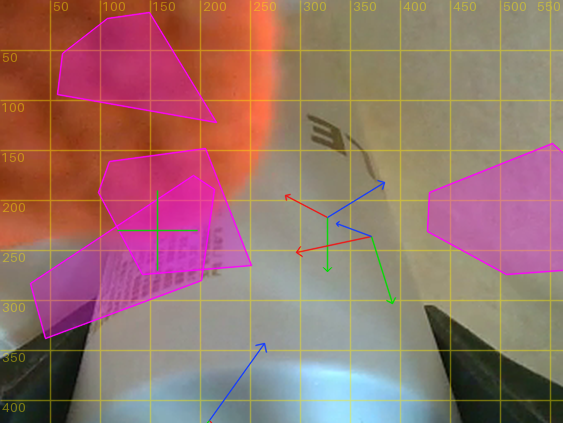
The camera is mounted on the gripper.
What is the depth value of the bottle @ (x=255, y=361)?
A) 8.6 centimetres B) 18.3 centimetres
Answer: A)
